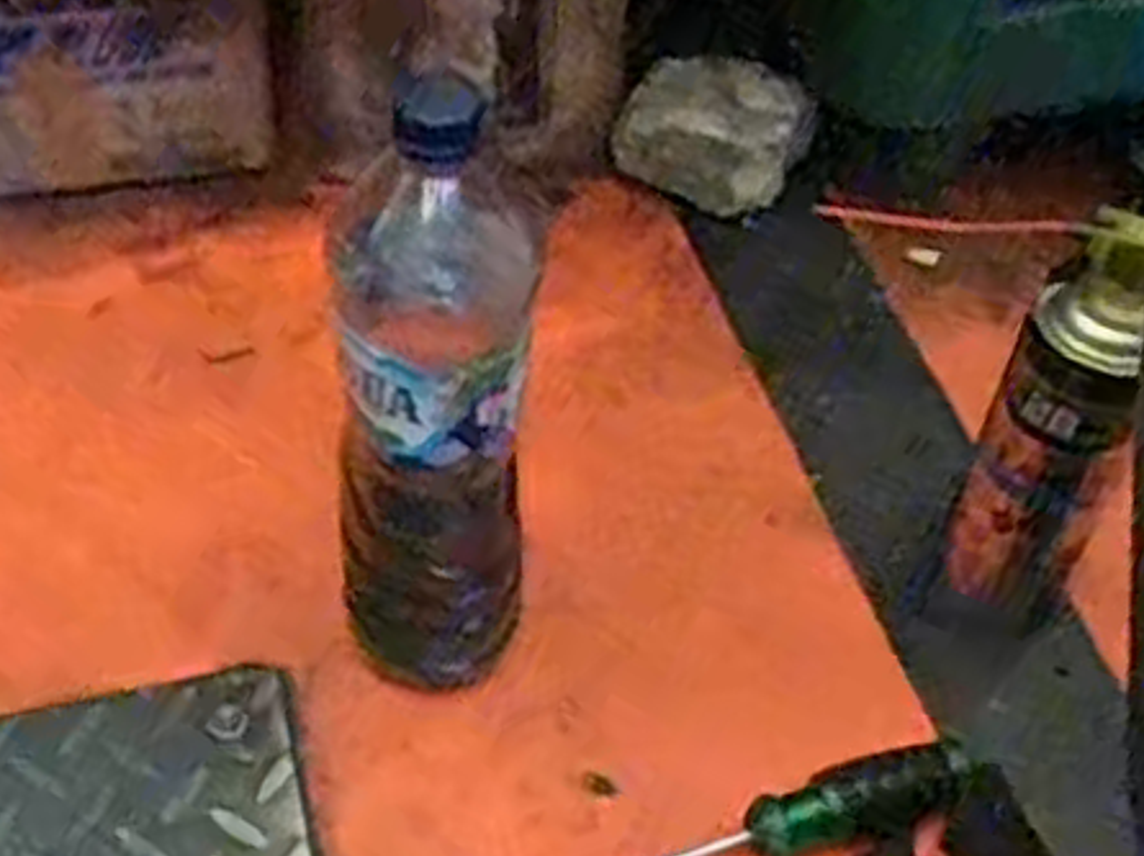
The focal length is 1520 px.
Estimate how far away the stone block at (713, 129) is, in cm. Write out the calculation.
Edge pixels: (631, 92), (795, 169)
Real span ~ 11.4 cm
Apparent span = sqrt((795 - 631)**2 + (169 - 92)**2) = 181 px
Depth = focal length * real span / apparent span = 1520 * 11.4 / 181 = 95.7 cm
